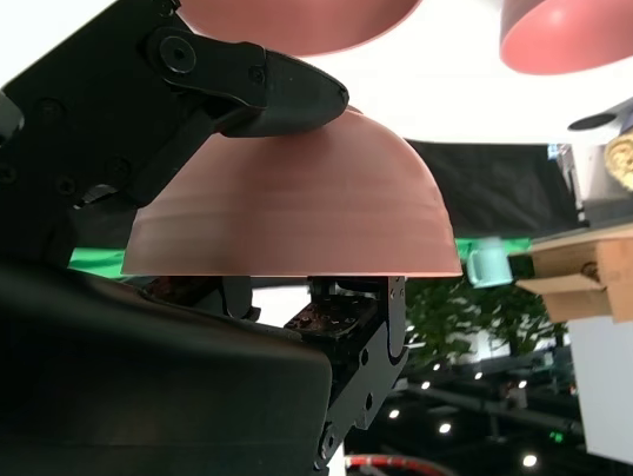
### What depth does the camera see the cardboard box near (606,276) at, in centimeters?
170.9

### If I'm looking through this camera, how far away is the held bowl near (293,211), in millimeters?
119

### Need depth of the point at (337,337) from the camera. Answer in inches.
4.6

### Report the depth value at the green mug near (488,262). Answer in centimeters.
91.6

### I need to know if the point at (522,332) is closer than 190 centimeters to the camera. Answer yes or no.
no

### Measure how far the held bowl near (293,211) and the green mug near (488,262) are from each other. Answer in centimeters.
87.3

